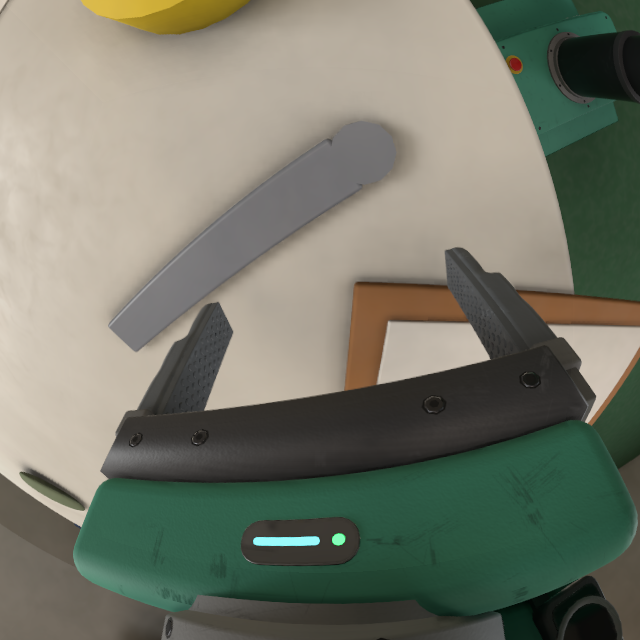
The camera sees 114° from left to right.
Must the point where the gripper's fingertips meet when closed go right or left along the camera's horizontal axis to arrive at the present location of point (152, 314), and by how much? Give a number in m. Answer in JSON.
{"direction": "left", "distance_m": 0.130}

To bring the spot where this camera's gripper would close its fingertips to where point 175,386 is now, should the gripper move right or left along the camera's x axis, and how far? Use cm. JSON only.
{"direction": "left", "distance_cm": 5.8}

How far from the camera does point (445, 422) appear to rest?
53mm

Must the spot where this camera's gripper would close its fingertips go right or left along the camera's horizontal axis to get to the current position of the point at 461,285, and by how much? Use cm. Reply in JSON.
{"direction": "right", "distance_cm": 5.3}

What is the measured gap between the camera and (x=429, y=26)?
11.6 centimetres

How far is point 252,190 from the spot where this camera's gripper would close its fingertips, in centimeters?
7.8

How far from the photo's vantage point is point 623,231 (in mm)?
899

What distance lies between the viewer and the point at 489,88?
134 millimetres

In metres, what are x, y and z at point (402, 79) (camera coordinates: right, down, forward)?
(0.045, -0.131, 0.137)

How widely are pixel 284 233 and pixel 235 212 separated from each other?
0.031 m

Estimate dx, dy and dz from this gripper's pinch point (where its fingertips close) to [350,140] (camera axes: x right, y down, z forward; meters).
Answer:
(0.010, -0.081, -0.001)

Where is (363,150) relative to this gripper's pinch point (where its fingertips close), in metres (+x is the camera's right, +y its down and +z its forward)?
(0.017, -0.077, 0.002)

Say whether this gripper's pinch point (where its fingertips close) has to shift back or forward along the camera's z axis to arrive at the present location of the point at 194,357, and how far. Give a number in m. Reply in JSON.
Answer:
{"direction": "back", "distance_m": 0.029}

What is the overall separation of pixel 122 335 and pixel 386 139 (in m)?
0.238

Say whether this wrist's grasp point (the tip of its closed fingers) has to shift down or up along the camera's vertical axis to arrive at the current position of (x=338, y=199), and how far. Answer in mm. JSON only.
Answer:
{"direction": "up", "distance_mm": 54}

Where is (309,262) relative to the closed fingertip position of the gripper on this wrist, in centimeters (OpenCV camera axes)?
(-1.2, -2.4, 5.2)

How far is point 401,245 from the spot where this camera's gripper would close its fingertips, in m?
0.072

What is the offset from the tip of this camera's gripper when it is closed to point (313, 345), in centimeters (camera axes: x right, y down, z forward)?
(-1.1, 3.2, 9.1)

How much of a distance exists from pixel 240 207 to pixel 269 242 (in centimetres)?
2.7

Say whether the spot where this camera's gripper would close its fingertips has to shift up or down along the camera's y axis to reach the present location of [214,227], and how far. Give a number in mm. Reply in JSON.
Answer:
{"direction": "up", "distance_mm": 42}
